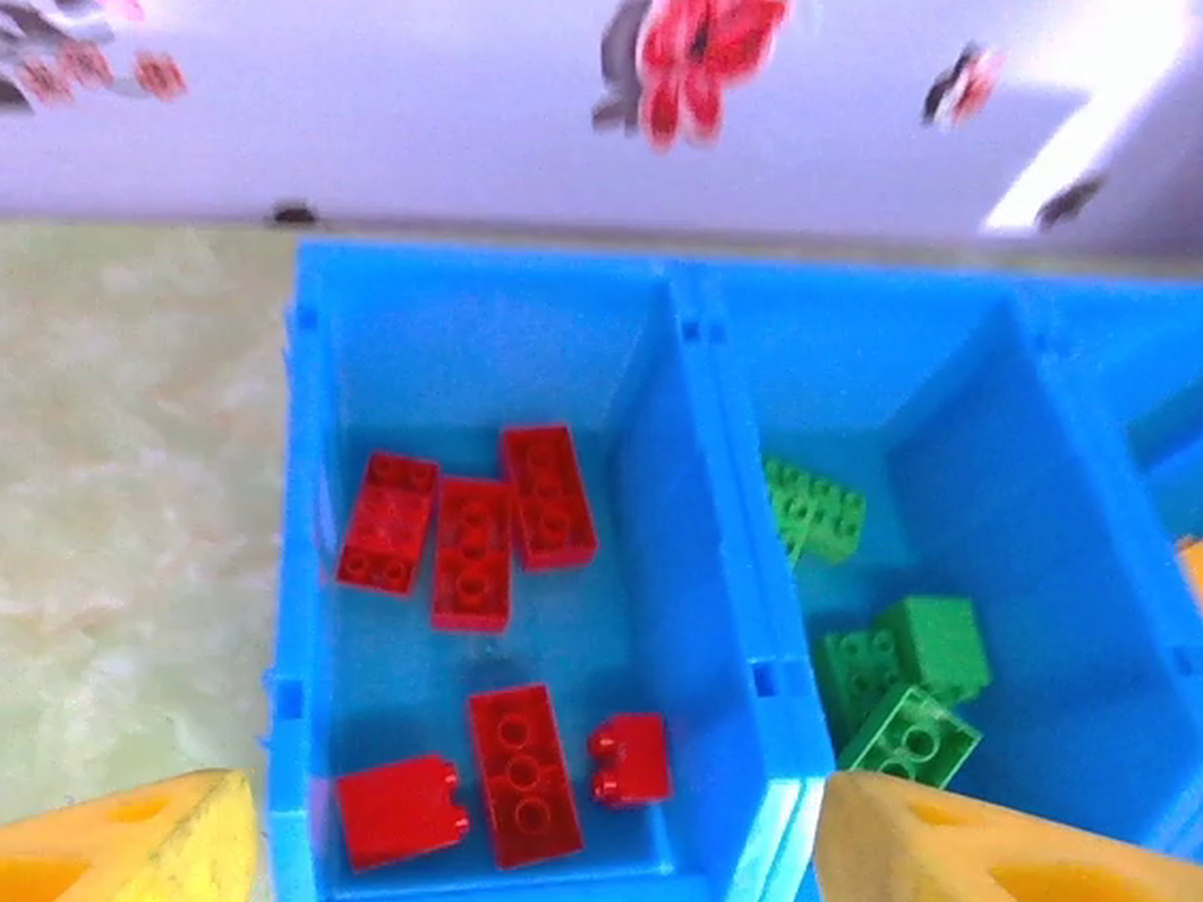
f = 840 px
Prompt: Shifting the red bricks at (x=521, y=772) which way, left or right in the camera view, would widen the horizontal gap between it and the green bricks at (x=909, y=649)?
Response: left

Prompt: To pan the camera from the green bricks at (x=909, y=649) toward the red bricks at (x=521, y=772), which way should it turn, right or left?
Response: left

